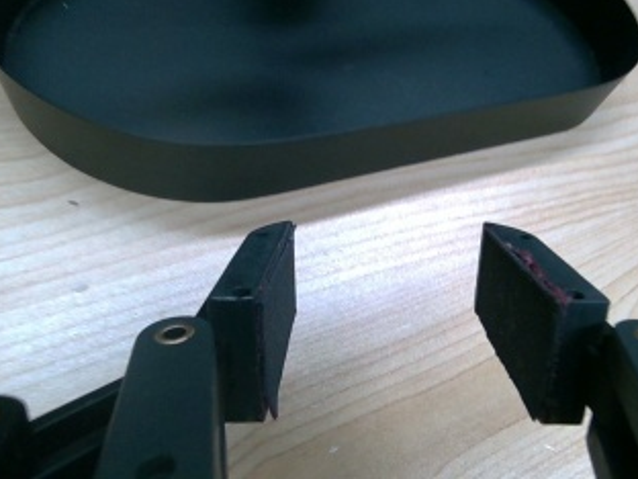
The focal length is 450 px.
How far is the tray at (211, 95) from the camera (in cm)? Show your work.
Real size ~ 22.9 cm
Edge pixels: (9, 94), (606, 94)
Apparent size = 606 - 9 = 597 px
Depth = focal length * real size / apparent size = 450 * 22.9 / 597 = 17.3 cm
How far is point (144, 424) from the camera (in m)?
0.051
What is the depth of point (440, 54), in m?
0.224
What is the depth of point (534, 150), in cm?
20.5
